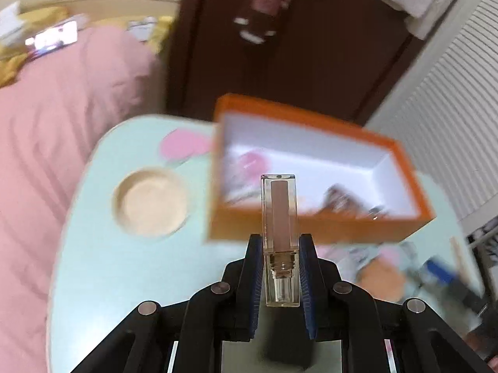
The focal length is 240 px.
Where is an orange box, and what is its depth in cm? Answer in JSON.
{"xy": [325, 151], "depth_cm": 29.2}
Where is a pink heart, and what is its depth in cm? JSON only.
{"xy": [181, 144], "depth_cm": 25.0}
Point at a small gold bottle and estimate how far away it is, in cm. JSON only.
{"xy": [281, 276], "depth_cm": 11.1}
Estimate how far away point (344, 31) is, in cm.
62.4
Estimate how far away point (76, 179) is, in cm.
26.2
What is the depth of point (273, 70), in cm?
72.6
